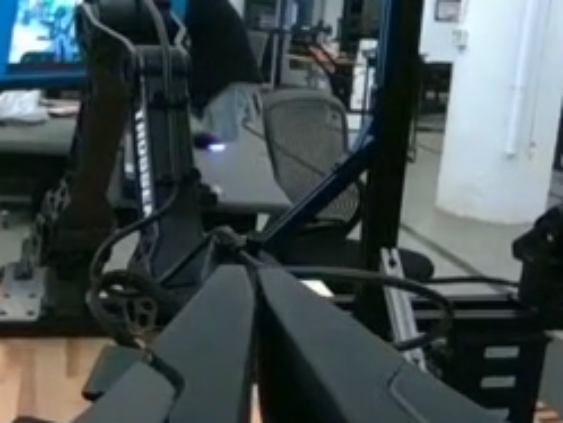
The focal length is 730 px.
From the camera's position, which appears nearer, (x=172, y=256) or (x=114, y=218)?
(x=172, y=256)

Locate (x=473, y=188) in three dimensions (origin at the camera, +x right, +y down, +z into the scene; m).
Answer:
(1.036, -0.131, 4.199)

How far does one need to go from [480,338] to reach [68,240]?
51.3 cm

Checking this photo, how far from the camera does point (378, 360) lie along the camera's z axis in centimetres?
7.6

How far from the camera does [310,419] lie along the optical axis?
76 mm

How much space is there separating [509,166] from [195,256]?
3.861m

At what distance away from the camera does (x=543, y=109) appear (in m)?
4.145

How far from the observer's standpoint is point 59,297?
0.789m

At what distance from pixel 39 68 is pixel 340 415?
1194mm

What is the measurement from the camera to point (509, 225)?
13.737ft

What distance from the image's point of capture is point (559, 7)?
4.007 metres

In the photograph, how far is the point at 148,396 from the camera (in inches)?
2.61

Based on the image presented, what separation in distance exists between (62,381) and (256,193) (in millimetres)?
622

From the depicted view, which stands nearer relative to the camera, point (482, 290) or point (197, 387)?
point (197, 387)

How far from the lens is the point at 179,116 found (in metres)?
0.542

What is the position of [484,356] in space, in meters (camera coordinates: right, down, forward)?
(0.244, 0.176, 0.949)

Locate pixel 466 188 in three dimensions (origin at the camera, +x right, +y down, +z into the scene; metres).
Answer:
(1.001, -0.131, 4.205)

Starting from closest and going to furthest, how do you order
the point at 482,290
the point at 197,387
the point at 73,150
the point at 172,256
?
the point at 197,387, the point at 172,256, the point at 73,150, the point at 482,290

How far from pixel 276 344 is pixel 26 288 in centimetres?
79.2

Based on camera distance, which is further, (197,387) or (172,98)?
(172,98)

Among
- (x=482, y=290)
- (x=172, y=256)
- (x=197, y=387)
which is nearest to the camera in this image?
(x=197, y=387)

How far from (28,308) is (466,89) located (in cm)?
361.0

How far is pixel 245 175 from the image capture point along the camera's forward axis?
4.570ft
